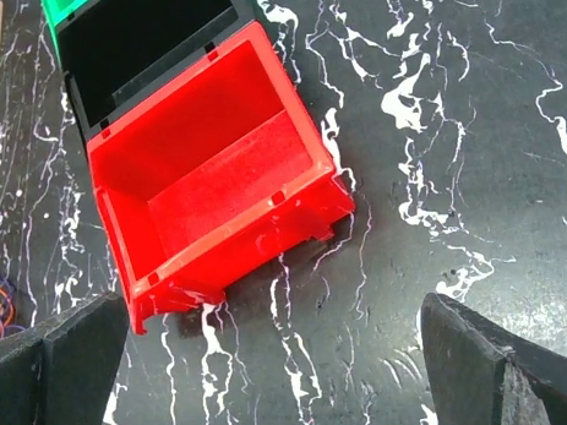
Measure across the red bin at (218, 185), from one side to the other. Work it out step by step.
Physical size ≈ 13.0 cm
Edges: (153, 94), (248, 271)
Size in pixels = √((248 − 153)² + (271 − 94)²) = 201 px
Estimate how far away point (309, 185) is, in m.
0.283
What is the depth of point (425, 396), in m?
0.307
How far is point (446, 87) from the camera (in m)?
0.352
